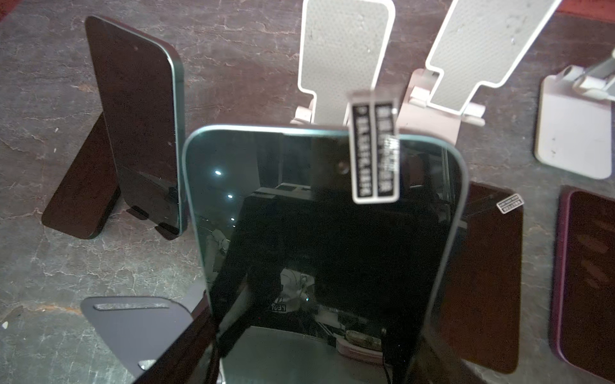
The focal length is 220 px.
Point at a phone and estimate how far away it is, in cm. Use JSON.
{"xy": [137, 63], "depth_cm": 13.0}
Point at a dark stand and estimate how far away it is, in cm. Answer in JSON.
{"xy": [82, 203], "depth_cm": 24.2}
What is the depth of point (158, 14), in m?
0.340
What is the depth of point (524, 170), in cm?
23.0
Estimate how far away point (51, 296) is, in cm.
22.0
